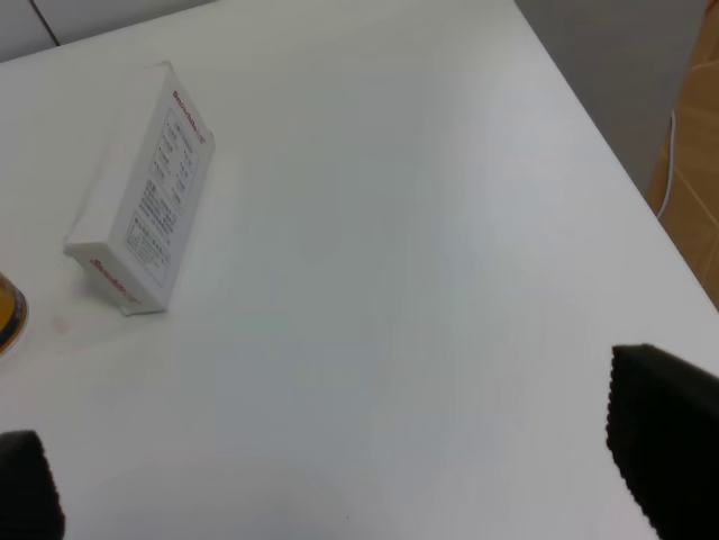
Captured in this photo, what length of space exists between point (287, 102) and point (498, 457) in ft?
1.092

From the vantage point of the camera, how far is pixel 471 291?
1.352 feet

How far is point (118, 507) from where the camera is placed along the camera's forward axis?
14.39 inches

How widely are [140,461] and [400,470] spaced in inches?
5.72

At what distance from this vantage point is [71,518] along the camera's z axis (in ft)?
1.200

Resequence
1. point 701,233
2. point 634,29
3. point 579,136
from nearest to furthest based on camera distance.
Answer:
point 579,136
point 634,29
point 701,233

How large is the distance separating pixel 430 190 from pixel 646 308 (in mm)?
159

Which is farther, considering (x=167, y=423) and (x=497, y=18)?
(x=497, y=18)

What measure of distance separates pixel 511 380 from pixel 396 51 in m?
0.316

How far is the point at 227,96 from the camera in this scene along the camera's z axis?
0.566m

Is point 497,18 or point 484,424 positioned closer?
point 484,424

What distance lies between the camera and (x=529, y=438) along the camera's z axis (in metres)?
0.351

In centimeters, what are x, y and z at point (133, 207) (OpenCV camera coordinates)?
(-13.6, -4.0, 41.2)

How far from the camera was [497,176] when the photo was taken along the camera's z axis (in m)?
0.466

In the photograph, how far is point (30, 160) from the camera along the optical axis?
552 mm

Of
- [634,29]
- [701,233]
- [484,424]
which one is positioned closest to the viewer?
[484,424]

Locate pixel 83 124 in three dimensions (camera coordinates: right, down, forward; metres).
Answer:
(-0.229, -0.126, 0.572)

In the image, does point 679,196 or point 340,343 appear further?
point 679,196

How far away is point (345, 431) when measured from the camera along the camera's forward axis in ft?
1.215

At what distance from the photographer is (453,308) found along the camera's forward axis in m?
0.407

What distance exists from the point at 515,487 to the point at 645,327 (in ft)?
0.391

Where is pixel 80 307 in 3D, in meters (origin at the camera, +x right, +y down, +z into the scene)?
(-0.184, 0.022, 0.453)

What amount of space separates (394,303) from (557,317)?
96 millimetres
